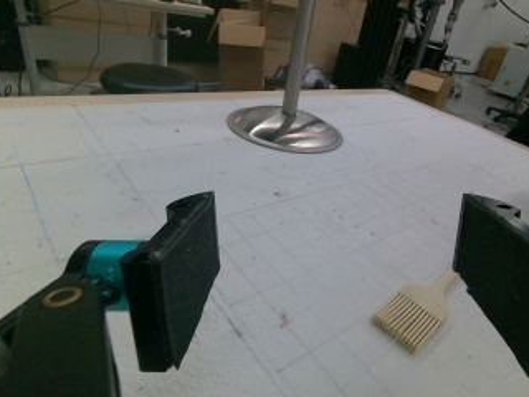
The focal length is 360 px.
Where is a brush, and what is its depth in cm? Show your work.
Pixel: (412, 315)
Edges: (404, 287), (440, 323)
Apparent size = √((440 - 404)² + (323 - 287)²) = 51 px
Actual size ≈ 3.1 cm
Depth = focal length × actual size / apparent size = 360 × 3.1 / 51 = 21.9 cm
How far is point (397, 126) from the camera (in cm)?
57.2
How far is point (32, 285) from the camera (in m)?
0.193
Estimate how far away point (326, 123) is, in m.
0.497
